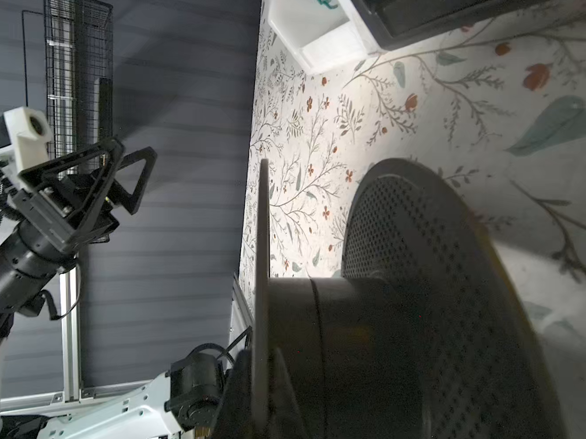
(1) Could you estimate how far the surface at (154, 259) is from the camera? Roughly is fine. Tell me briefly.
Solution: Estimated at 68 centimeters.
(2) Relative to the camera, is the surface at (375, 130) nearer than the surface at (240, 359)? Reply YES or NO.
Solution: NO.
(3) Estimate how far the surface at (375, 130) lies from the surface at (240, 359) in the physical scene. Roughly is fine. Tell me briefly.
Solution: Around 22 centimeters.
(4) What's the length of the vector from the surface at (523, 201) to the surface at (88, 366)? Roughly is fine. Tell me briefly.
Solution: My estimate is 88 centimeters.
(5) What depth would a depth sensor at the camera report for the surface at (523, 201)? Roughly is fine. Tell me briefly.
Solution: Looks like 16 centimeters.
